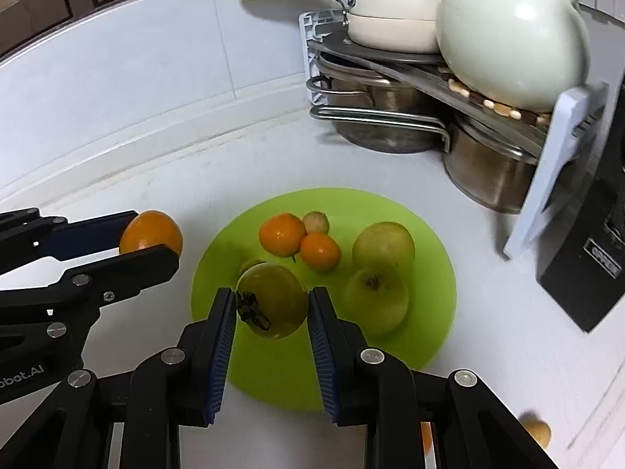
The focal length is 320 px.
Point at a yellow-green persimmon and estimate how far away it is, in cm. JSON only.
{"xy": [273, 301], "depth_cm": 10.7}
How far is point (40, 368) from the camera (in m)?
0.067
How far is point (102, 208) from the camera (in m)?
0.402
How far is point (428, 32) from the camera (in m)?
0.277
